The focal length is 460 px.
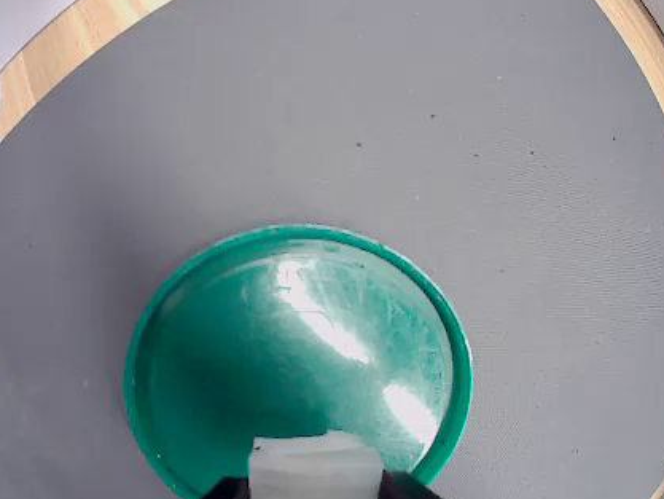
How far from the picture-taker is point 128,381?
0.096 meters

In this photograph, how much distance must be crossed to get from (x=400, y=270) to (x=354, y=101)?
4.4 cm

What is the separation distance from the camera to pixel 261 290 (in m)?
0.102

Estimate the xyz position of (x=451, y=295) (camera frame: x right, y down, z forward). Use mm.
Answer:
(31, 12, 112)

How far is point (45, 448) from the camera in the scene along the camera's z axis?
0.319ft

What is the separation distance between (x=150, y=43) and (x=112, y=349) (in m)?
0.085

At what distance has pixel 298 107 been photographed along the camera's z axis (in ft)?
0.358

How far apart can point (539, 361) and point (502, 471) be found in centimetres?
3.8

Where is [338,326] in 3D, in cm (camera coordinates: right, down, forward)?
(0.2, 1.8, 10.4)

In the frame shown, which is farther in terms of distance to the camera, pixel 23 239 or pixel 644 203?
pixel 644 203

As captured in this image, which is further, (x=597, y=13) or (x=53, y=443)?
(x=597, y=13)

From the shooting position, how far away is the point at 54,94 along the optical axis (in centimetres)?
10.2

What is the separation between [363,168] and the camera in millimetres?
110

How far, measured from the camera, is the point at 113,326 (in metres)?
0.102

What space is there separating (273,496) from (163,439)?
0.039 meters

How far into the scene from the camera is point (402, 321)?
0.105 m

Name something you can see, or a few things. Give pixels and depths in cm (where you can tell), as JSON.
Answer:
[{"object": "green lid", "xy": [298, 357], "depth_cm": 10.3}, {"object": "white terminal", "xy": [308, 491]}]
